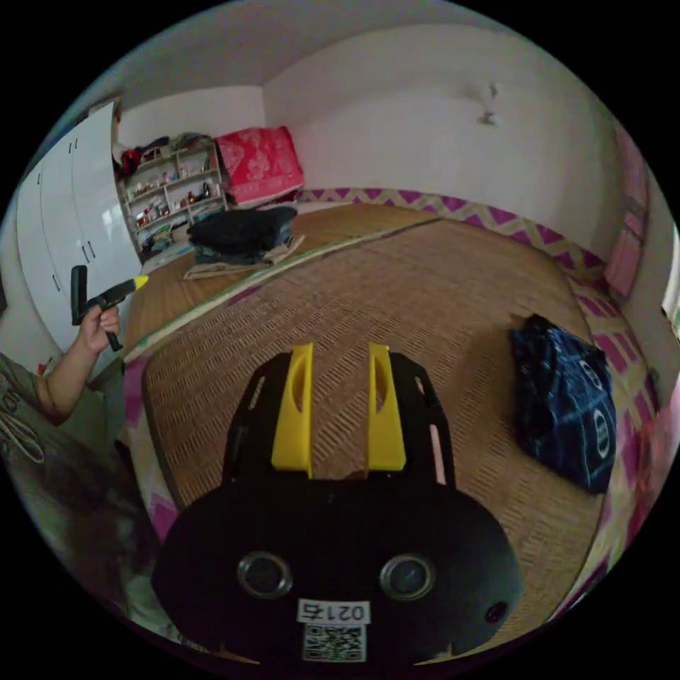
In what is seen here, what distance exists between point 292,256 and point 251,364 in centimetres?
49.1

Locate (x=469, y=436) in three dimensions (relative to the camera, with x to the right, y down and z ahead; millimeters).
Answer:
(168, 121, 221)

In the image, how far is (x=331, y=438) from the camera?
24.1cm

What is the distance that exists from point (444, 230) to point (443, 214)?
2.076 feet

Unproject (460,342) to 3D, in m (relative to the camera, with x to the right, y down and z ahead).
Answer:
(0.227, -0.006, 0.349)

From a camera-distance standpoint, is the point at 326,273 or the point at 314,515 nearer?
the point at 314,515

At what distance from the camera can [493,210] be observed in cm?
106.1

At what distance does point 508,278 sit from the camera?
569mm

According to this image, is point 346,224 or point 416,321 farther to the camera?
point 346,224

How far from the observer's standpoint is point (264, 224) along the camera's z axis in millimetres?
598

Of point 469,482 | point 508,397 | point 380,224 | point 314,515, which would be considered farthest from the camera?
point 380,224

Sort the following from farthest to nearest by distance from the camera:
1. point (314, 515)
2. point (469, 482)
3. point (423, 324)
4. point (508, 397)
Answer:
point (423, 324)
point (508, 397)
point (469, 482)
point (314, 515)

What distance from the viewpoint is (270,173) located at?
6.176 ft

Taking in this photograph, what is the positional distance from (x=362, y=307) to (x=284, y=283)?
0.812 ft

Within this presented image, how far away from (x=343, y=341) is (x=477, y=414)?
0.251 meters

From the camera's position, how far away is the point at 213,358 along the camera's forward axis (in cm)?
35.1

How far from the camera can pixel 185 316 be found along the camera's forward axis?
47.0cm

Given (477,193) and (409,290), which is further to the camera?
(477,193)

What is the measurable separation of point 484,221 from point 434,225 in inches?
23.04

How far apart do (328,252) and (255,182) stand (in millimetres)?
2244

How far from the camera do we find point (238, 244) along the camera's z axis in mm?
558

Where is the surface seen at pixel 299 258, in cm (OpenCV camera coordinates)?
(-15.6, -31.0, 66.7)

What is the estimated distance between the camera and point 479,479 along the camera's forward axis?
0.178 m
